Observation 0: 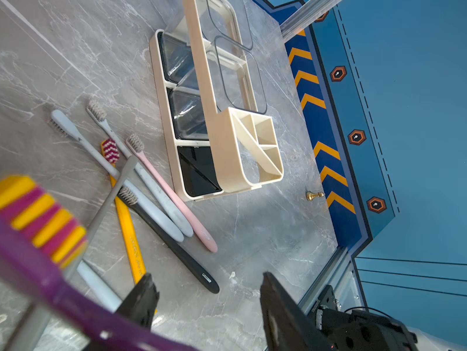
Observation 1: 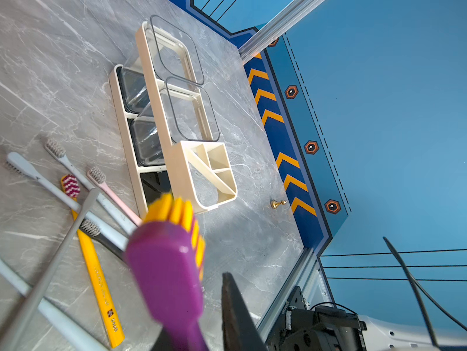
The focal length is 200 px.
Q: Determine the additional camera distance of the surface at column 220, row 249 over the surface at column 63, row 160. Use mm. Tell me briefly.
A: Looks like 173mm.
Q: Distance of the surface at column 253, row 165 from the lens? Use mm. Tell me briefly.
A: Approximately 571mm.
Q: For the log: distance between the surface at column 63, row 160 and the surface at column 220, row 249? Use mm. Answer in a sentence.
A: I'd say 279mm.
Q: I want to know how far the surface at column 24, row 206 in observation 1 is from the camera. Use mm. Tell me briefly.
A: About 167mm from the camera.
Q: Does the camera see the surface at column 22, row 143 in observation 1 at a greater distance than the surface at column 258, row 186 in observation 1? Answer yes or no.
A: No.
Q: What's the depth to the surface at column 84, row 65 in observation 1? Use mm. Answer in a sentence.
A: The camera is 248mm from the surface at column 84, row 65 in observation 1.
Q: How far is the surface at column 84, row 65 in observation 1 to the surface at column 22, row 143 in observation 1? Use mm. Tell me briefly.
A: Straight line: 136mm.
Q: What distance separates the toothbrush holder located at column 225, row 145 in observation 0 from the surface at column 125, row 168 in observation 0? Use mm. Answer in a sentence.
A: It comes to 112mm.
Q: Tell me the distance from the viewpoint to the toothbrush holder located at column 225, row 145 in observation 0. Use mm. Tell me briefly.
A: 188mm.
